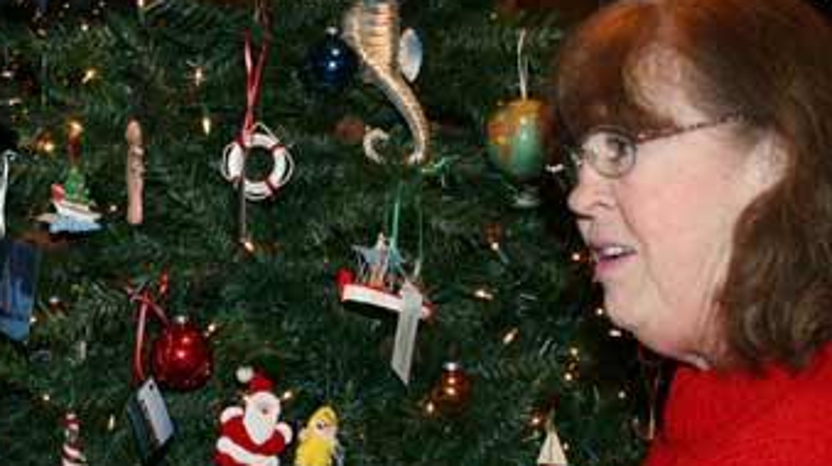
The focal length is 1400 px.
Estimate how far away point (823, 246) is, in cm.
71.1
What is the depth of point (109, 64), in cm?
102.9
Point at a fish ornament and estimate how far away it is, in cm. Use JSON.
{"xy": [381, 47], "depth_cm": 98.9}
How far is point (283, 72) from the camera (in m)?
1.023
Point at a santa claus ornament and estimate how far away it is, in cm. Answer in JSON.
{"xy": [251, 435], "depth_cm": 96.3}
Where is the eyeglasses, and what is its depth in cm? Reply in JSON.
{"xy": [624, 145], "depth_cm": 77.1}
